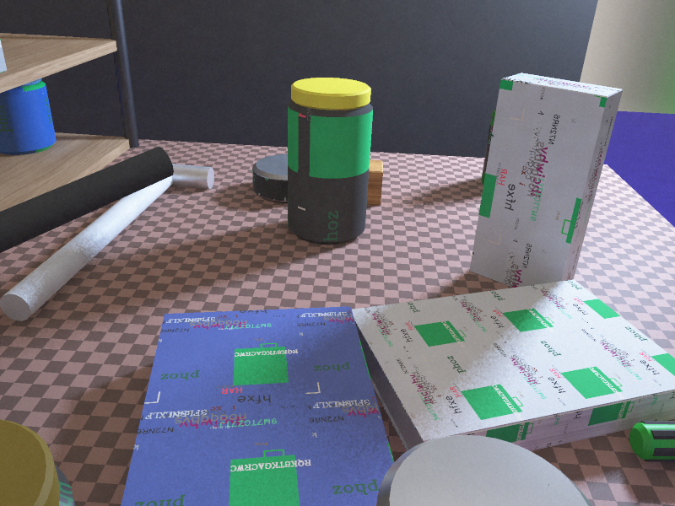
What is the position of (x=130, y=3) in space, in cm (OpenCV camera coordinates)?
(-35.7, -43.0, 100.8)

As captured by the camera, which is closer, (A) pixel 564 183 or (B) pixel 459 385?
(B) pixel 459 385

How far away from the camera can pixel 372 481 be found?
29.1 centimetres

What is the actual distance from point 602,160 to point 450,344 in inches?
8.13

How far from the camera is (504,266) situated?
0.532 m

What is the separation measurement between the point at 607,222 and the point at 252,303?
1.415 ft

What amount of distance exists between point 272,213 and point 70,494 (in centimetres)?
47.3

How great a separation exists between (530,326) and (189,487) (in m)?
0.268

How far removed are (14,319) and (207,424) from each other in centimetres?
23.1

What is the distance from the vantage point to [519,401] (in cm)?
35.9

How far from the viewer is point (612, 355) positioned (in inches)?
15.95

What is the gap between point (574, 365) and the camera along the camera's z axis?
0.393m

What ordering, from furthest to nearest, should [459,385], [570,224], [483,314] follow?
1. [570,224]
2. [483,314]
3. [459,385]

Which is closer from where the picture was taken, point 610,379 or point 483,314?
point 610,379

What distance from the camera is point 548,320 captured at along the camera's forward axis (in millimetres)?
440

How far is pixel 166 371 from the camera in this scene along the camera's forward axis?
0.359 meters

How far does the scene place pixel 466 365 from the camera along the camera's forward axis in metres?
0.389

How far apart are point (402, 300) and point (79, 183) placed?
10.78 inches

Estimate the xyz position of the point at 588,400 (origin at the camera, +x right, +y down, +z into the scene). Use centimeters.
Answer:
(15.6, 9.1, 36.3)

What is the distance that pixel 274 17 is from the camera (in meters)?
1.006

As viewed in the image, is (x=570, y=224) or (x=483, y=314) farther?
(x=570, y=224)

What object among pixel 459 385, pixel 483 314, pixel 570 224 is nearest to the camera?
pixel 459 385

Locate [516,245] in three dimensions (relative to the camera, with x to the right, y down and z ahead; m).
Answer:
(0.159, -0.006, 0.517)
